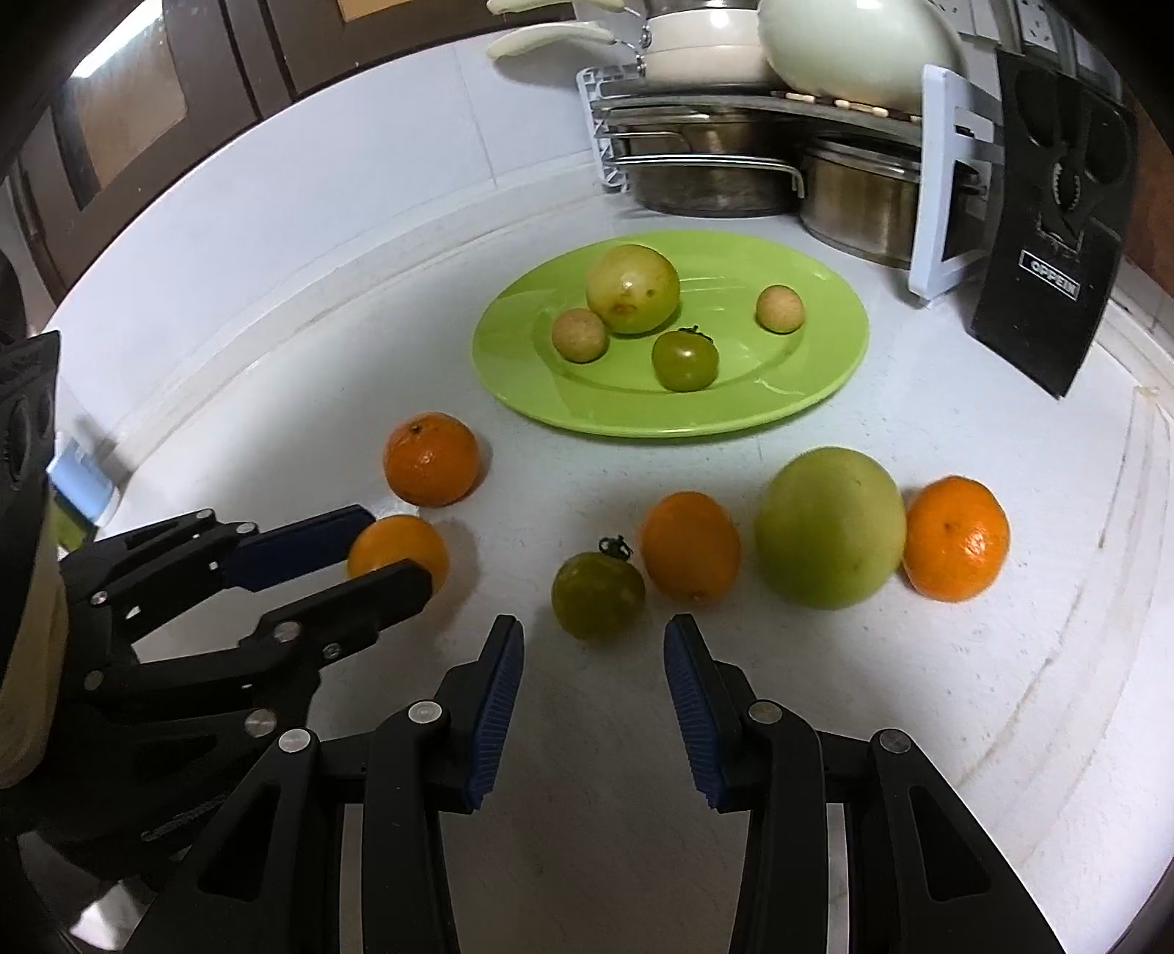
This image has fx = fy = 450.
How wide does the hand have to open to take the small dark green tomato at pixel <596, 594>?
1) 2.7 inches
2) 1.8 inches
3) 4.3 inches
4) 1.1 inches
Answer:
4
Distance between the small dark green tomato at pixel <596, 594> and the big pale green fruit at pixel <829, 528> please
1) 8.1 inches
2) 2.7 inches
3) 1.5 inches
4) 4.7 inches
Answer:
2
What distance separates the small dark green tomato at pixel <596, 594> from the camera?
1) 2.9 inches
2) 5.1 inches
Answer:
2
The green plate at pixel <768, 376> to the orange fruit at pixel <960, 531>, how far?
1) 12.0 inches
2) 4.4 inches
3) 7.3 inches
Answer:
2
